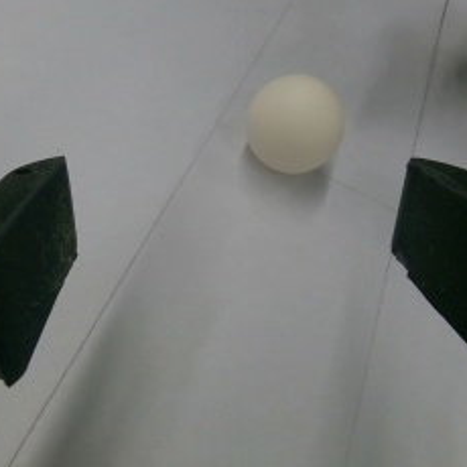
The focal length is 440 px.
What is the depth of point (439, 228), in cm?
9.3
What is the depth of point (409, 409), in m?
0.151
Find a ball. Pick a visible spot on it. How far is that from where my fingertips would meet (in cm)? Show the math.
Where the fingertips would meet: pixel (225, 204), depth ~ 10.8 cm
Ball: pixel (295, 122), depth ~ 16.5 cm
Ahead = object depth - fingertip depth = 16.5 - 10.8 = 5.7 cm
Right of the fingertips ~ 2.9 cm
Down from the fingertips ~ -3.3 cm
Total distance = sqrt(ahead**2 + right**2 + down**2) = sqrt(5.7**2 + 2.9**2 + (-3.3)**2) = 7.2 cm
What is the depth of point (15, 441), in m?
0.123
